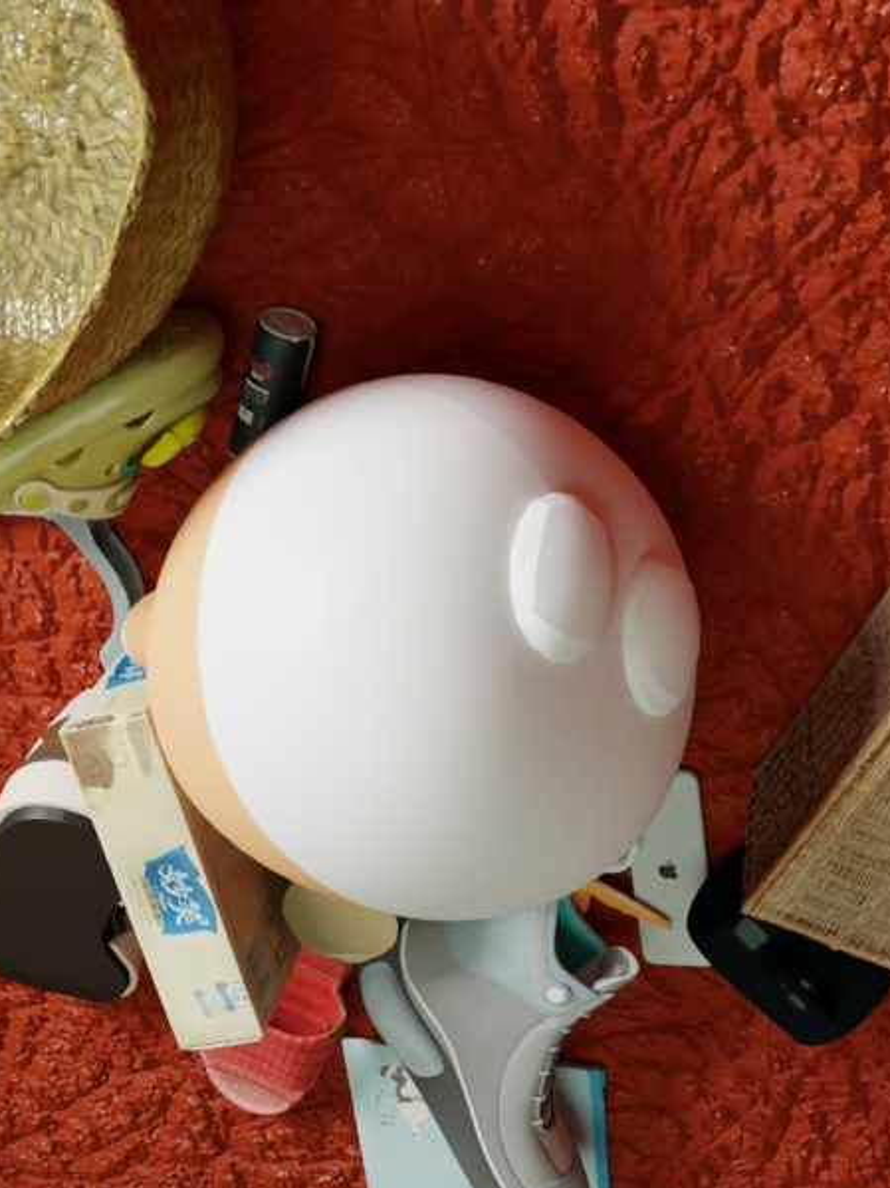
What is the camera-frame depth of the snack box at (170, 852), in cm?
103.5
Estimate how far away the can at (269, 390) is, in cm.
94.8
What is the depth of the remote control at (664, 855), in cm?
107.6
